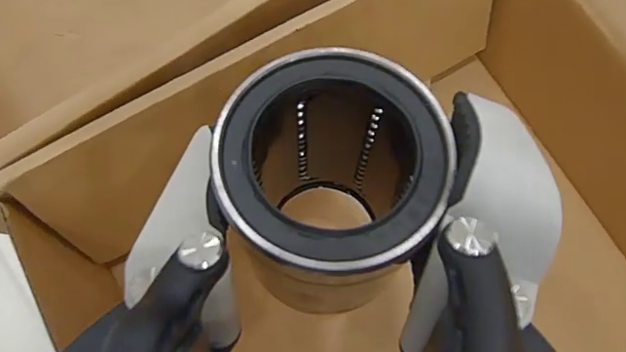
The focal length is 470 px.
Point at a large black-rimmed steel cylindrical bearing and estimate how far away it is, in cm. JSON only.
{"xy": [331, 148], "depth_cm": 12.7}
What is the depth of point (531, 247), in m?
0.087
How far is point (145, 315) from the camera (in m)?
0.077
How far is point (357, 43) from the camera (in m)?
0.179
